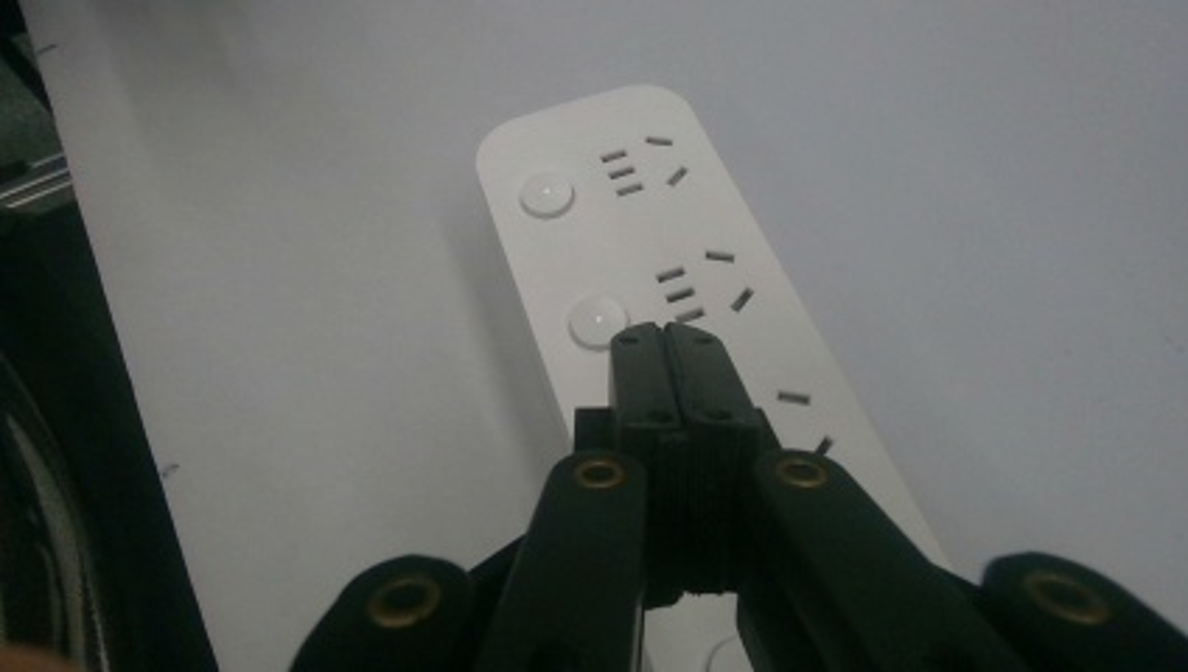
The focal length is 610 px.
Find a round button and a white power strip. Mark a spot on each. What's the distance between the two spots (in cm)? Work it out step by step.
Round button: at (601, 317), depth: about 15.4 cm
White power strip: at (631, 242), depth: about 16.4 cm
Difference across the image: about 2.2 cm
Depth difference = 16.4 - 15.4 = 1.0 cm
Total distance = sqrt(difference across the image^2 + depth difference^2) = sqrt(2.2^2 + 1.0^2) = 2.4 cm
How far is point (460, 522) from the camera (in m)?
0.167
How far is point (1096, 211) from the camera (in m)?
0.202
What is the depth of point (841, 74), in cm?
23.0
